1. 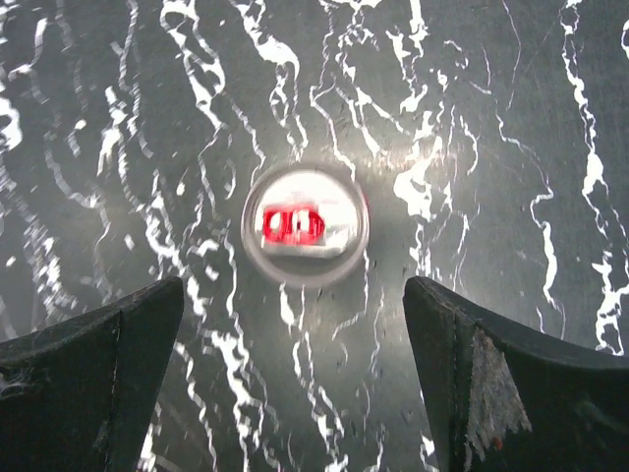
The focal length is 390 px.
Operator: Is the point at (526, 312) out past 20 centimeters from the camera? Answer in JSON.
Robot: {"estimate": true}
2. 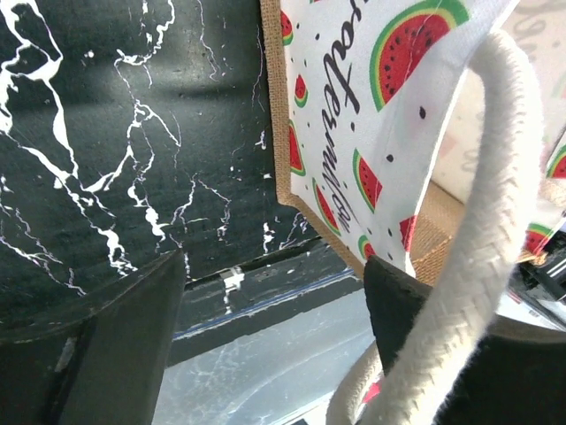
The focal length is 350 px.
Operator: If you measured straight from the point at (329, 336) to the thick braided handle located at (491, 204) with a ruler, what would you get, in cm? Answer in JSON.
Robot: {"estimate_cm": 53.8}
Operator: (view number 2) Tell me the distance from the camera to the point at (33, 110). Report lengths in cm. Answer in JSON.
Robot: {"estimate_cm": 18.6}
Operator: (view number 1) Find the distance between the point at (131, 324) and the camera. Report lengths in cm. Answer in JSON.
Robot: {"estimate_cm": 10.5}
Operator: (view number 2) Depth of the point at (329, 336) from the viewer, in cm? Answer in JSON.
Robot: {"estimate_cm": 56.2}
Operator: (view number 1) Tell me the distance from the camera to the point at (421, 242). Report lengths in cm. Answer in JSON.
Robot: {"estimate_cm": 28.5}
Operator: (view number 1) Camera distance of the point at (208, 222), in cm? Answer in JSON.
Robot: {"estimate_cm": 29.4}
